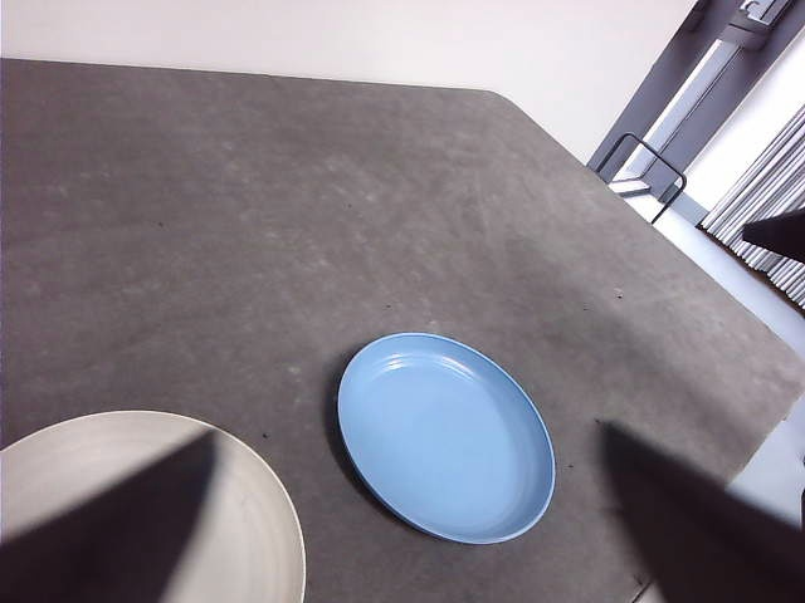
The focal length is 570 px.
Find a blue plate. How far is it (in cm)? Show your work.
Position in the image: (448, 442)
Edge pixels: (359, 352), (532, 525)
Size in pixels = √((532 − 359)² + (525 − 352)²) = 245 px
True size ≈ 19.9 cm
Distance = focal length × true size ÷ size in pixels = 570 × 19.9 ÷ 245 = 46.3 cm
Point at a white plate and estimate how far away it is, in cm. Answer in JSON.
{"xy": [244, 555], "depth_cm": 36.7}
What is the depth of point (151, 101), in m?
0.678
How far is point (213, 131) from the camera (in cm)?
68.7
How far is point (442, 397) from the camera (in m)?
0.528
